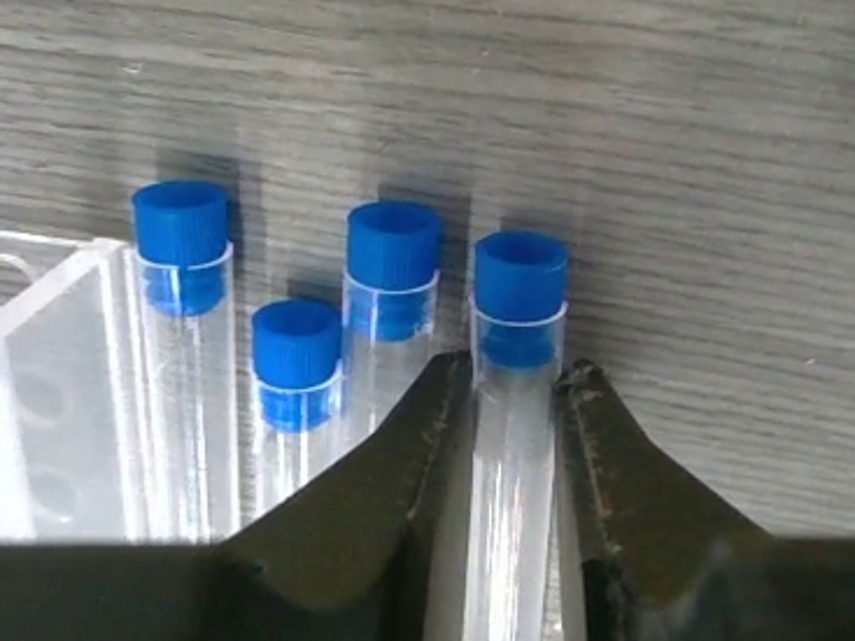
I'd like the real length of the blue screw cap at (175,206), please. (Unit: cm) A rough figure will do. 2cm.
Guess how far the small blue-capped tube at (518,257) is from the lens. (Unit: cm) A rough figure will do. 13cm.
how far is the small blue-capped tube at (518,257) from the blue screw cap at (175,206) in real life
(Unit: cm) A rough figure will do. 5cm.
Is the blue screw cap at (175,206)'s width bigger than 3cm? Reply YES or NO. NO.
